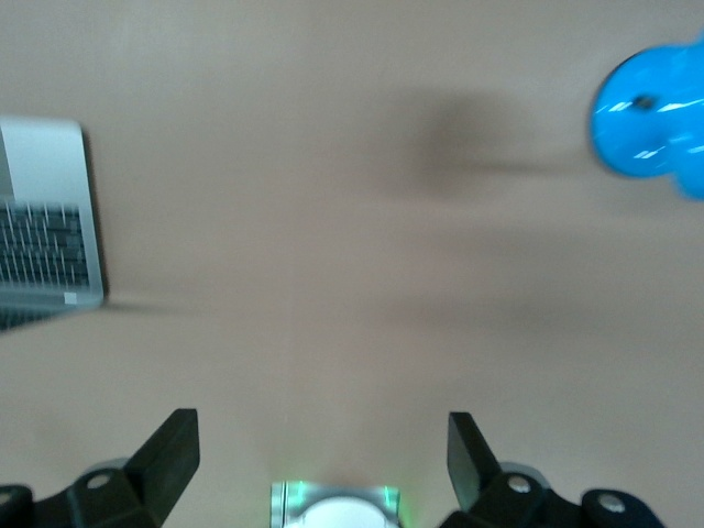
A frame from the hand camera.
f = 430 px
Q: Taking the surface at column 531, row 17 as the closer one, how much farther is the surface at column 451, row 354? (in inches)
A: 5.0 inches.
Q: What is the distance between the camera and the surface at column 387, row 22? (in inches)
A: 17.4 inches.
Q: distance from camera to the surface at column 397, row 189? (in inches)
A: 19.7 inches.
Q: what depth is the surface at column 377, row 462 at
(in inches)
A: 24.7 inches.
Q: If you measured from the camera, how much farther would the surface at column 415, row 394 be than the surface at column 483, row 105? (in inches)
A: 4.7 inches.
